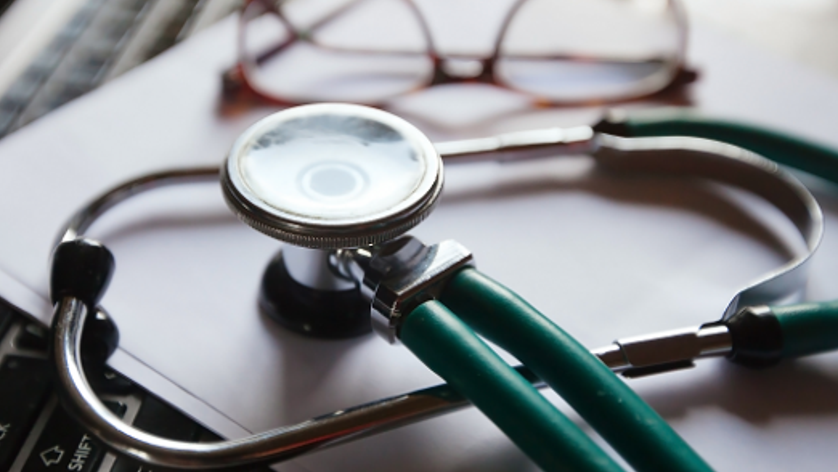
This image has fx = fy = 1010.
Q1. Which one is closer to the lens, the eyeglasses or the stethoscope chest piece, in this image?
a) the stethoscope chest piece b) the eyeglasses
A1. a

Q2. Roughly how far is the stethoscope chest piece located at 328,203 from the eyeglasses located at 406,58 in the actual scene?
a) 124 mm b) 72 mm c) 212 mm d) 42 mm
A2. a

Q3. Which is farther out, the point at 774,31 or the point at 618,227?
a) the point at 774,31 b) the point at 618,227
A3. a

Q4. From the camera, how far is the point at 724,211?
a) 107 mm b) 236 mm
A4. b

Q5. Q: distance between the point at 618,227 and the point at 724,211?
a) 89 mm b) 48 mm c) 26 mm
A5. c

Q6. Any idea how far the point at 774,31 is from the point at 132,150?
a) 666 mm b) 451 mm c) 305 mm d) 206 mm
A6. d

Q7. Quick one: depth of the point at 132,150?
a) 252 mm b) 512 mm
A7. a

